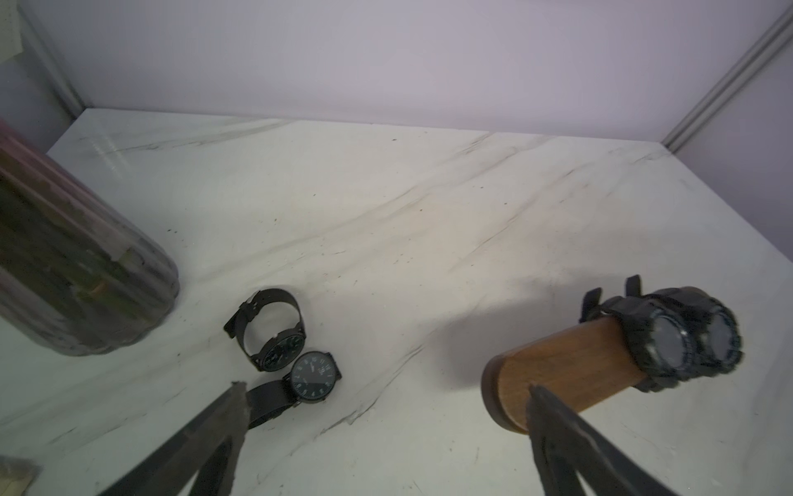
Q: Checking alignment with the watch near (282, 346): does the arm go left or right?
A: left
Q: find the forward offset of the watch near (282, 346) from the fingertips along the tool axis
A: about 117 millimetres
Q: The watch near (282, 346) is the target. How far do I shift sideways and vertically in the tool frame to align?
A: 94 millimetres left / 96 millimetres down
